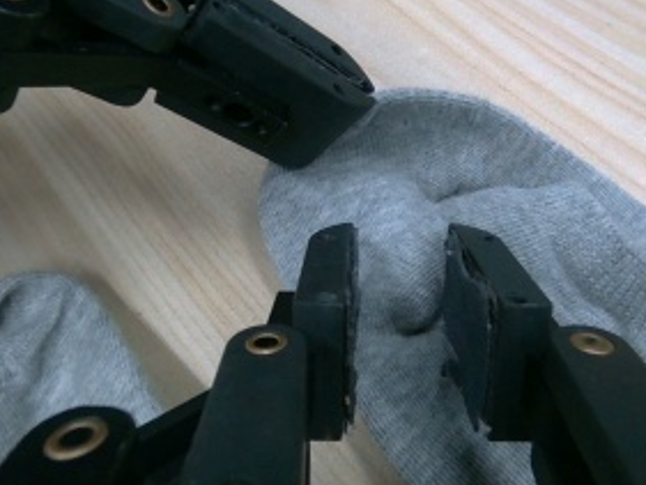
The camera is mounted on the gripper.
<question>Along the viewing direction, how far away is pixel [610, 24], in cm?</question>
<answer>Roughly 14.7 centimetres</answer>
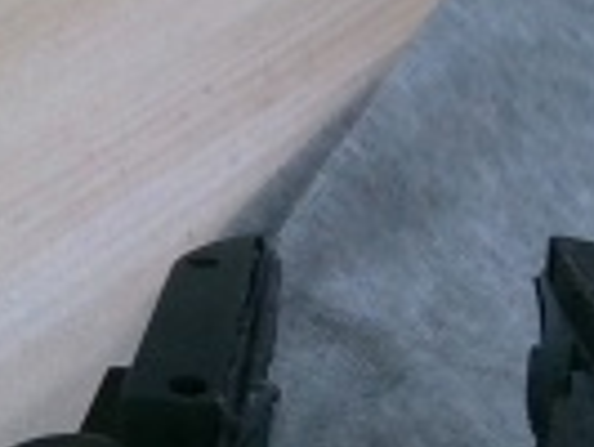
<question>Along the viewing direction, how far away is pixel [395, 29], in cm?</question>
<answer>Roughly 17.8 centimetres</answer>
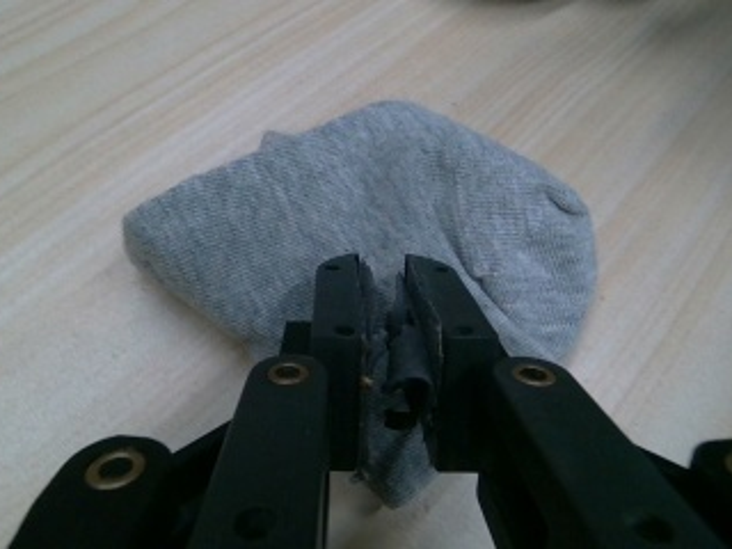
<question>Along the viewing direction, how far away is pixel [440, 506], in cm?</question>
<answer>Roughly 10.1 centimetres</answer>
